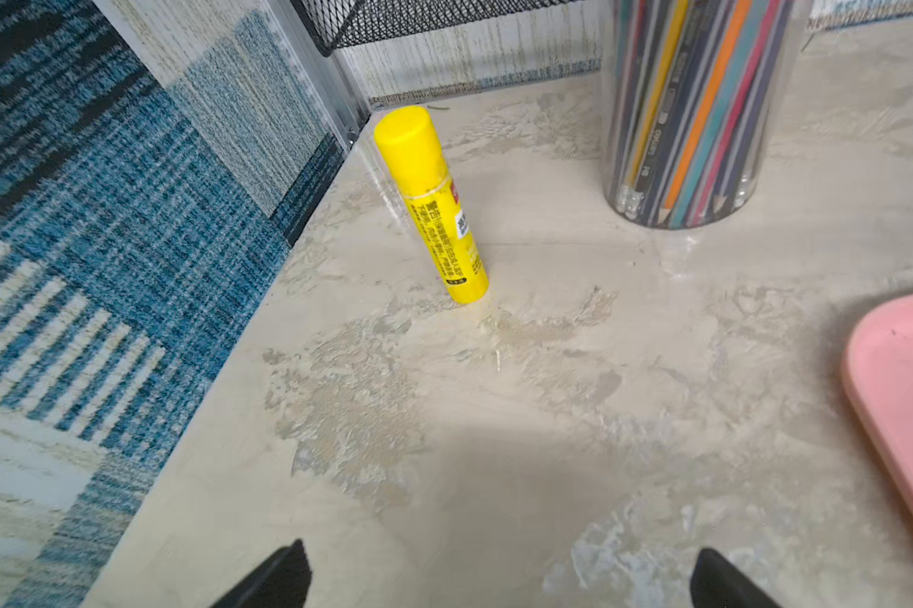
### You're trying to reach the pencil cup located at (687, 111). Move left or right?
My answer: right.

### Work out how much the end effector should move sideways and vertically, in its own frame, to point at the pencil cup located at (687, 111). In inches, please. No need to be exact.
Move 3 in right and 4 in up.

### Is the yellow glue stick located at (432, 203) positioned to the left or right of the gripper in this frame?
Left for the yellow glue stick located at (432, 203).

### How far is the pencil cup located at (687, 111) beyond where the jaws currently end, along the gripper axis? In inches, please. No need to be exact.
5 in.

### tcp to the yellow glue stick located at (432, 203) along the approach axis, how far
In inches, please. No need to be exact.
Something like 5 in.

